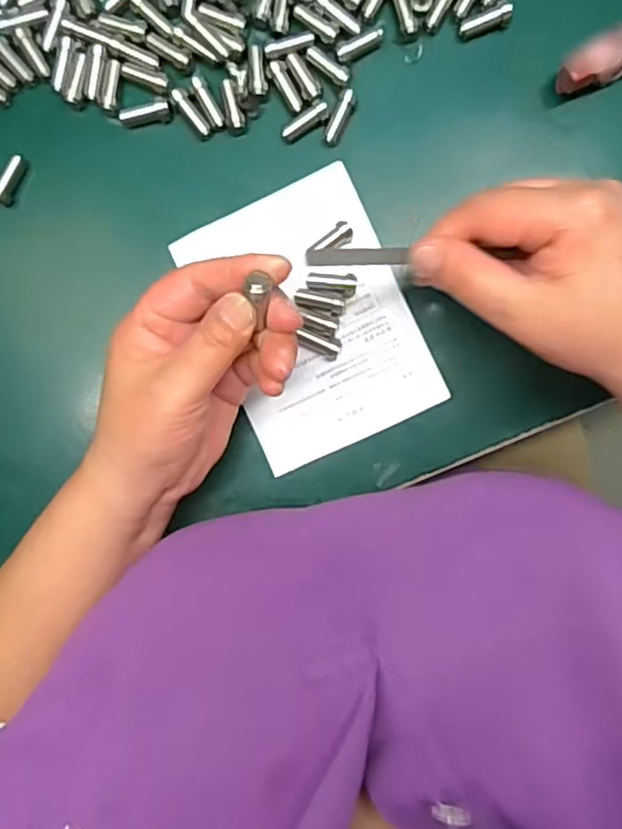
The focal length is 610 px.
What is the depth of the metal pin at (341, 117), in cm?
32.7
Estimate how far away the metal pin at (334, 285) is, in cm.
32.7
